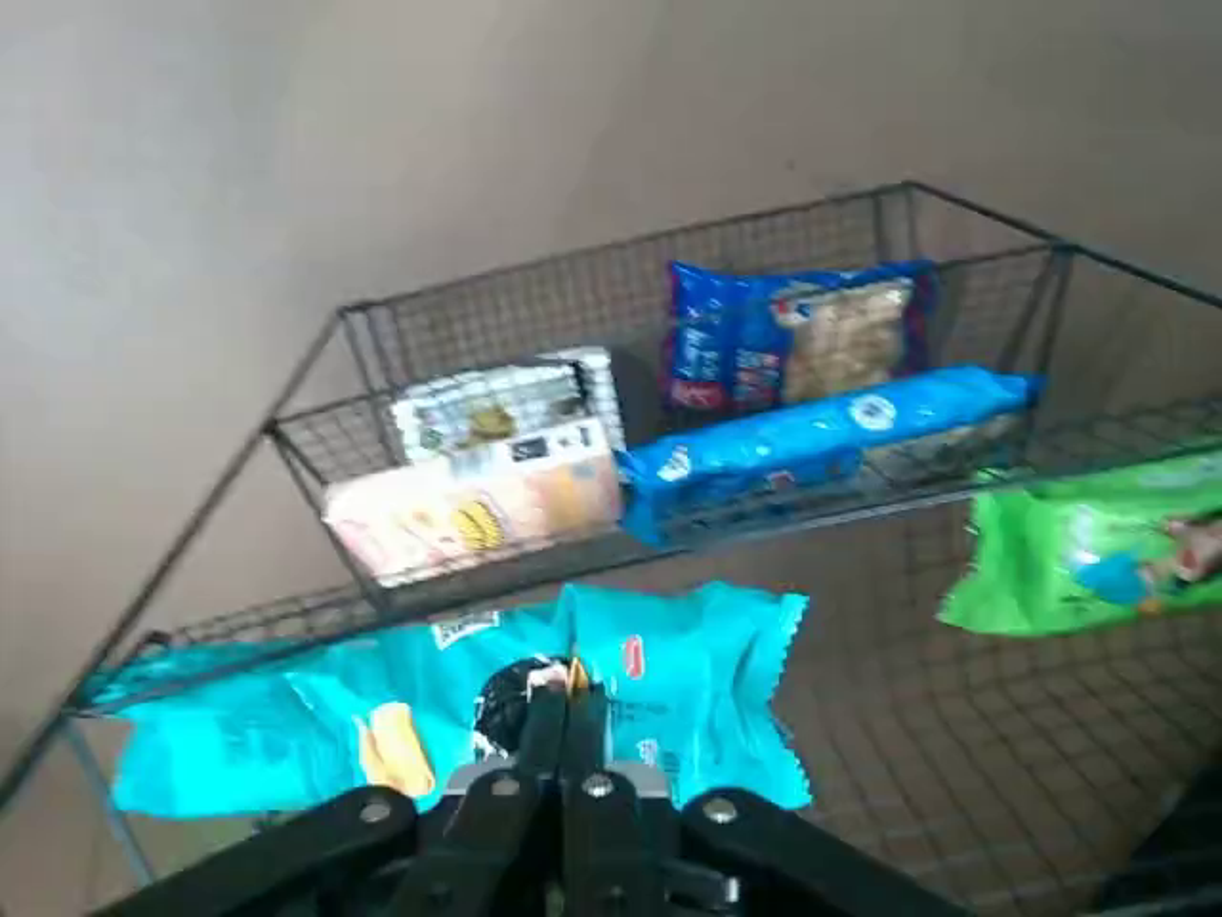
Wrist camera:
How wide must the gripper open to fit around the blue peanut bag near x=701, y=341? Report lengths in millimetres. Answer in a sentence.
The physical width of the blue peanut bag near x=701, y=341 comes out to 46 millimeters.
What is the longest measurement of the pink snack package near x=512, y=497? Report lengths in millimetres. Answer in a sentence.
The maximum extent of the pink snack package near x=512, y=497 is roughly 154 millimeters.
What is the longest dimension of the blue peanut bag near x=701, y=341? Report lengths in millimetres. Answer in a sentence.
The overall length of the blue peanut bag near x=701, y=341 works out to 99 millimeters.
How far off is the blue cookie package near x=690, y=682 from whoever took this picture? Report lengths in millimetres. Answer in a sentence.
Relative to the camera, the blue cookie package near x=690, y=682 sits at a depth of 157 millimeters.
